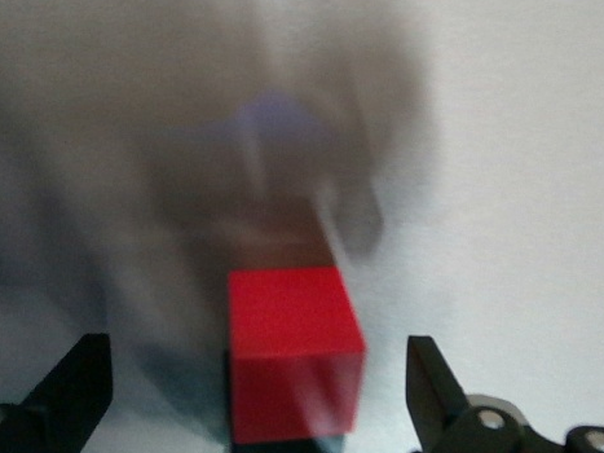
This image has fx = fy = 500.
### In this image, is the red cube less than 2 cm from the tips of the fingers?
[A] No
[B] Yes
A

